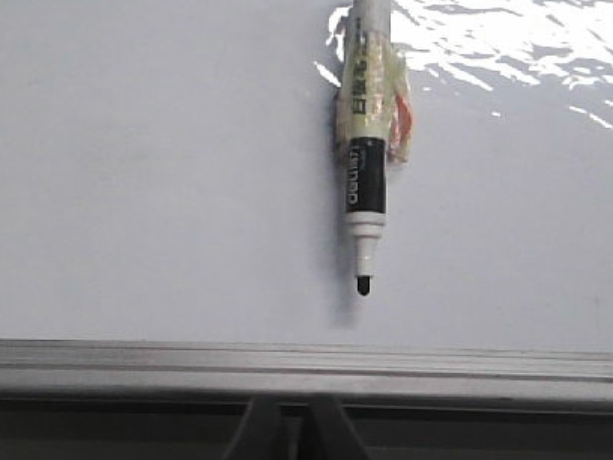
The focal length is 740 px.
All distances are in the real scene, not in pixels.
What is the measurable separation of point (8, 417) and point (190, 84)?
14.5 cm

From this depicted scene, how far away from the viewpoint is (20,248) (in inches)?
11.16

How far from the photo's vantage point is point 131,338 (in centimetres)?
27.7

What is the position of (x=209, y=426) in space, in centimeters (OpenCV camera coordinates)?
(-3.6, 7.3, 27.5)

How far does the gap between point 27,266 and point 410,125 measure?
15.8 centimetres

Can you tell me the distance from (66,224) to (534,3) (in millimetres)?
213

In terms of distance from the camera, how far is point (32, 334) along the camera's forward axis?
0.276 m

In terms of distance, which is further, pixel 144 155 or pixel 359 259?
pixel 144 155

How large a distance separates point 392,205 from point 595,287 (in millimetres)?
84

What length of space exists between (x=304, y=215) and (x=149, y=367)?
82 mm

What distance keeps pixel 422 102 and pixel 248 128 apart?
0.236 feet

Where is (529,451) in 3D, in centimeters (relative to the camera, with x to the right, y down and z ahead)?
(8.8, 8.7, 29.4)

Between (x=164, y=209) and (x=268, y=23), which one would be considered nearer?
(x=164, y=209)

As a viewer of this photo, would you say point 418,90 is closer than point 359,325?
No

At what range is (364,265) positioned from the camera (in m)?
0.270

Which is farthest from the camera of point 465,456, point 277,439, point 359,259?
point 465,456

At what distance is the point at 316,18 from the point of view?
12.27 inches

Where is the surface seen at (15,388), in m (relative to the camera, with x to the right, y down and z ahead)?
(-0.105, 0.058, 0.268)

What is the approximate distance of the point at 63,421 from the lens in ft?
0.894

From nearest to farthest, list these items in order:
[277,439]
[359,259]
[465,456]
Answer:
1. [277,439]
2. [359,259]
3. [465,456]

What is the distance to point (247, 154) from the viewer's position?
0.296 meters

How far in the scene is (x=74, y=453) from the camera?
10.95 inches

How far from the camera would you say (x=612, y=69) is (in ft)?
1.023
